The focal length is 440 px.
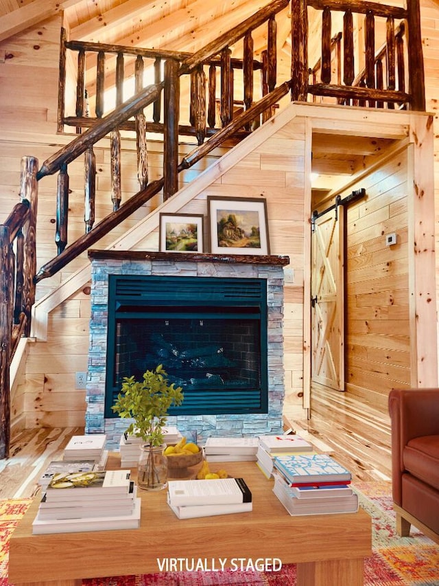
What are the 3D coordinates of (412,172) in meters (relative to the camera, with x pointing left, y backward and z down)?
(-1.76, -4.00, -1.09)

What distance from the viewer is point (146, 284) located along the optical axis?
2.95 metres

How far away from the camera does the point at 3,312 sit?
9.07 ft

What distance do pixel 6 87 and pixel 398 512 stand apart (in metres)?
4.32

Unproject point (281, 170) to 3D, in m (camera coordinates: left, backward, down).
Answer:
(-0.52, -3.72, -1.04)

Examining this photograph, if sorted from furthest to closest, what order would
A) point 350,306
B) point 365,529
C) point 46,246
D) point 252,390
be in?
point 350,306 > point 46,246 > point 252,390 > point 365,529

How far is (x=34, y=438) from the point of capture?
3033 mm

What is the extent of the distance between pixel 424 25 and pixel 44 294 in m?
4.81

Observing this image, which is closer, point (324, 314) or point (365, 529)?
point (365, 529)

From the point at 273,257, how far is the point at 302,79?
1855 mm

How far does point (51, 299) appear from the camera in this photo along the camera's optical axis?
3.36m

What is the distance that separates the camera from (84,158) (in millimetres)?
3951

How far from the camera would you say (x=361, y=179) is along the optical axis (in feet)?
16.8

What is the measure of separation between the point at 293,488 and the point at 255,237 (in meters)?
2.60

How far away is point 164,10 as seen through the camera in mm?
5316

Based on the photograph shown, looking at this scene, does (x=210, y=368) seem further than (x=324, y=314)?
No

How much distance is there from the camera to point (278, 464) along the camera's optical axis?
50.2 inches

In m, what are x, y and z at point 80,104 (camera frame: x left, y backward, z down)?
(1.28, -4.04, -1.73)

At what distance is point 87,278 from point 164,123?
1.45 m

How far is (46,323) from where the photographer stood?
3322mm

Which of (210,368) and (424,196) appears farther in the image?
(424,196)

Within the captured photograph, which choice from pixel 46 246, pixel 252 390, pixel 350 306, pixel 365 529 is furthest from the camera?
pixel 350 306

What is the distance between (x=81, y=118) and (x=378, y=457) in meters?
3.66
